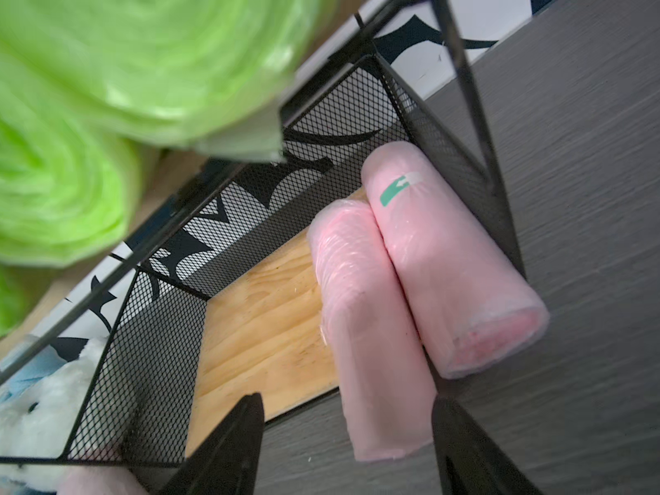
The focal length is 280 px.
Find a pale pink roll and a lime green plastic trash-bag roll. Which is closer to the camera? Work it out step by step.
Pale pink roll: pixel (387, 387), depth ≈ 12.2 cm
Lime green plastic trash-bag roll: pixel (57, 179), depth ≈ 5.0 cm
Compare the depths: 5.0 < 12.2
Closer to the camera: lime green plastic trash-bag roll
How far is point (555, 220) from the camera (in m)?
0.169
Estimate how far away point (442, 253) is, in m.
0.135
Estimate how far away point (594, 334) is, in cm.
13.3
